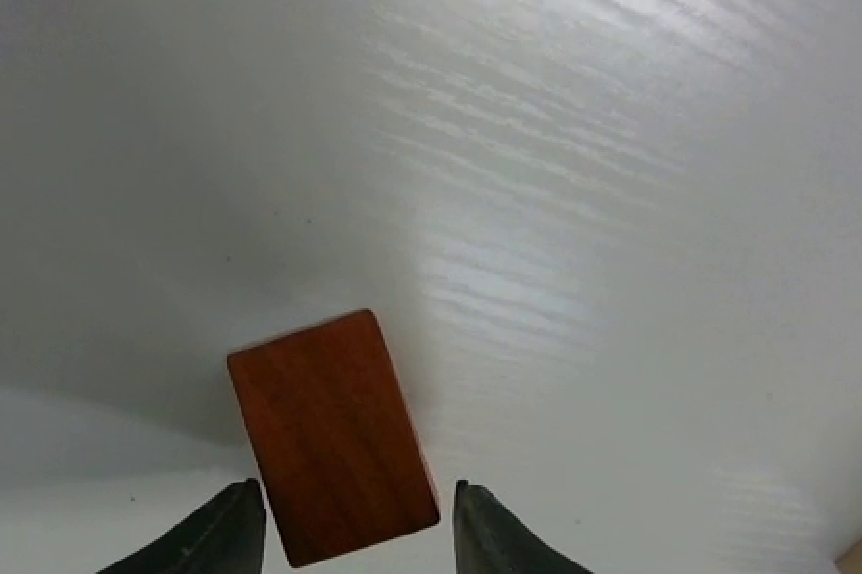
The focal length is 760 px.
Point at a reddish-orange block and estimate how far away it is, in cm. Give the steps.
Position in the image: (331, 434)
Edge pixels: (296, 331), (367, 545)
Size in the image = √((367 - 296)² + (545 - 331)²) = 225 px
Real size ≈ 4.1 cm
Distance = focal length · real size / size in the image = 760 · 4.1 / 225 = 13.8 cm
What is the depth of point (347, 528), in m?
0.139
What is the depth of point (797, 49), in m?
0.121
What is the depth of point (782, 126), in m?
0.130
